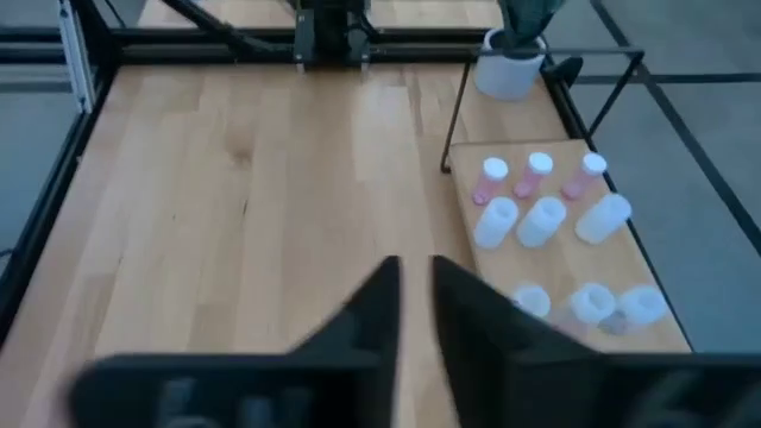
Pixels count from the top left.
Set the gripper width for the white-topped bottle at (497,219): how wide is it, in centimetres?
Just about 3.2 centimetres.
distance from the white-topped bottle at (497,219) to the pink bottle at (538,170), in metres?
Estimated: 0.086 metres.
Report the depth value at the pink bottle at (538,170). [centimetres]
Roughly 43.0 centimetres.
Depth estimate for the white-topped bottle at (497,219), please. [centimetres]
Roughly 39.4 centimetres from the viewpoint.
